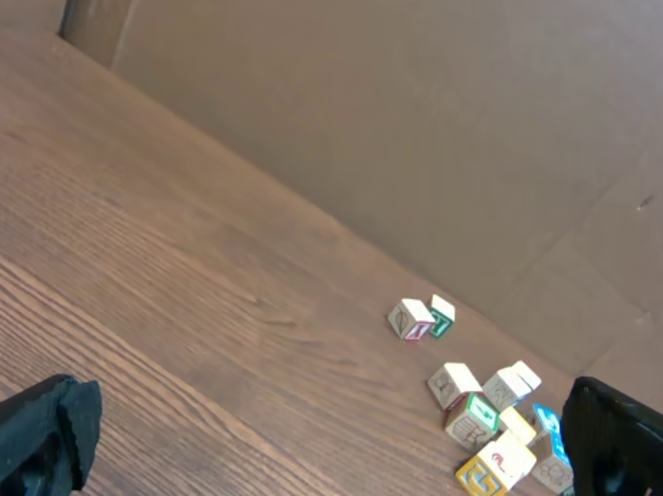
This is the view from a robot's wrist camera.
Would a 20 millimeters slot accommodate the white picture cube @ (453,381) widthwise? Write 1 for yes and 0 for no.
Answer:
0
